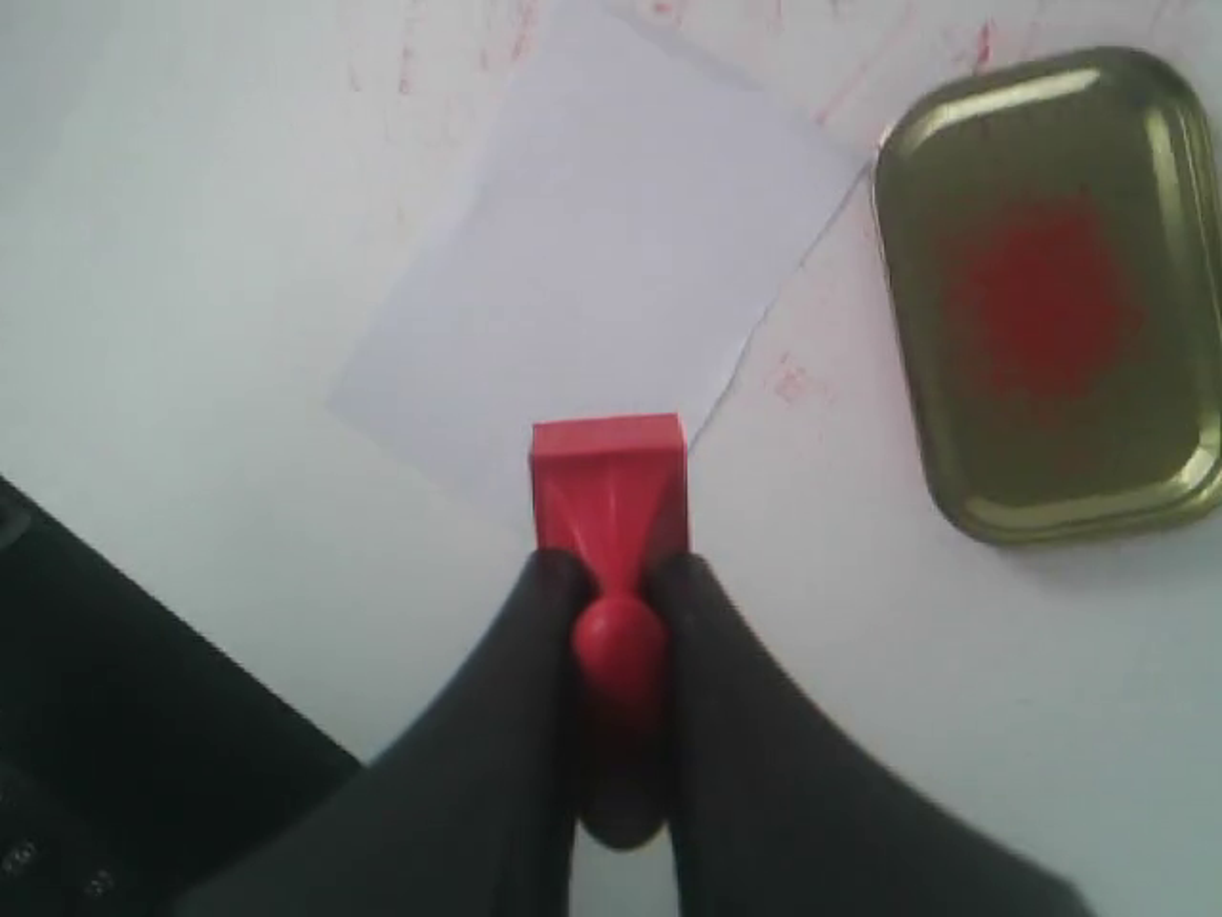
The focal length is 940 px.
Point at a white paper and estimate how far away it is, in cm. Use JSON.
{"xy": [594, 268], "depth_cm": 28.7}
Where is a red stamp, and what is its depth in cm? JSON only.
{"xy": [608, 488], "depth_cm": 11.4}
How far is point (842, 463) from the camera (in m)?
0.282
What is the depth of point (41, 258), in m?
0.320
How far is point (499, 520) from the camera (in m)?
0.302
